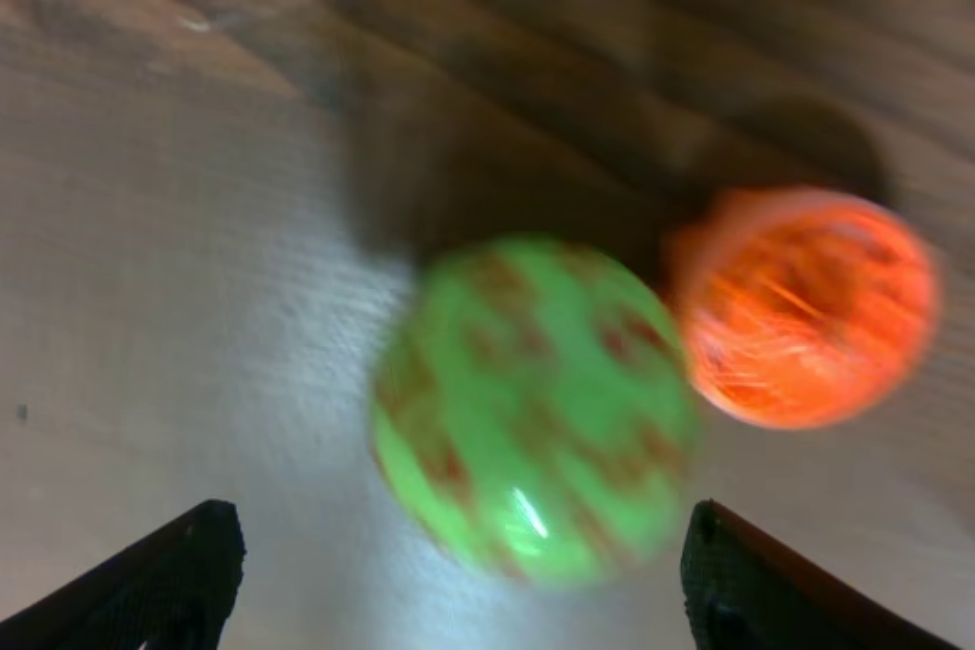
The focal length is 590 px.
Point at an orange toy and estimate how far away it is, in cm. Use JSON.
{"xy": [806, 278], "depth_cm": 11.4}
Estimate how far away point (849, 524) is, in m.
0.17
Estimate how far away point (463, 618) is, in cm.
18.9
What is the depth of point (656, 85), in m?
0.12
